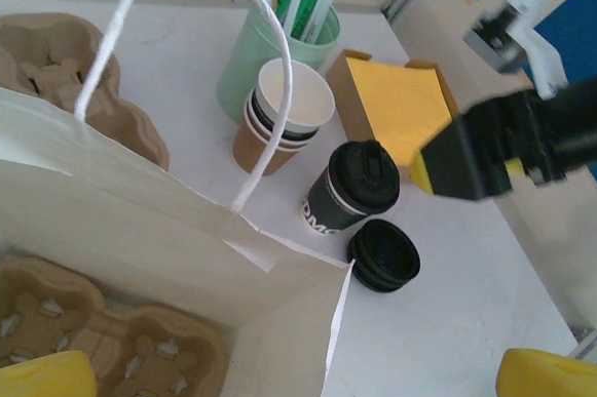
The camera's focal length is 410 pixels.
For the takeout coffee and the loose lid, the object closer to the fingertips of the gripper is the takeout coffee.
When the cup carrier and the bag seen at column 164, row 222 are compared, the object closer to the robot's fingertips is the bag.
